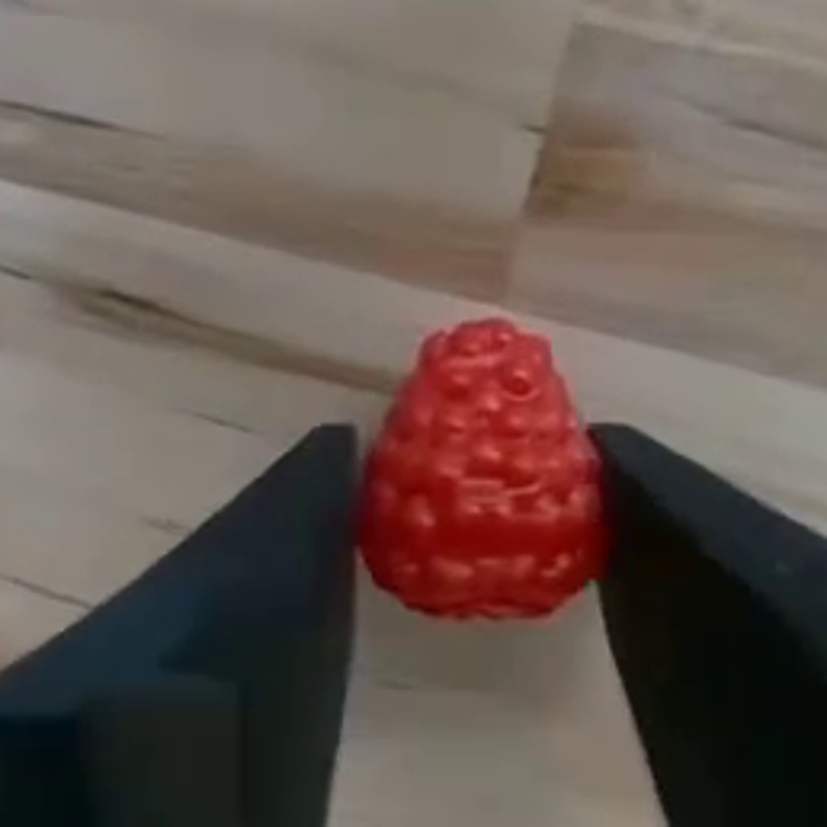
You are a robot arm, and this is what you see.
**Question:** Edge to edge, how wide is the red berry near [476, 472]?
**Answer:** 2.1 cm, roughly.

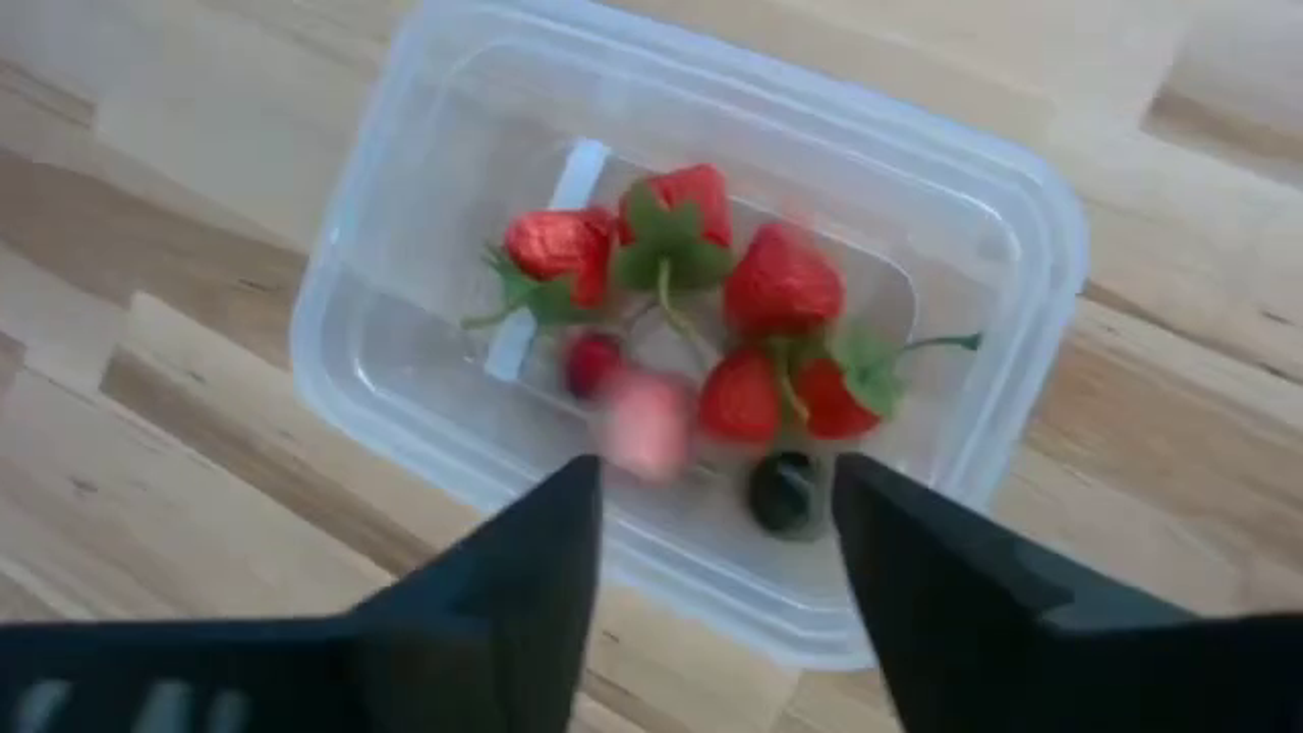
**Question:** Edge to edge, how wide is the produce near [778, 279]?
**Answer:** 3.0 cm, roughly.

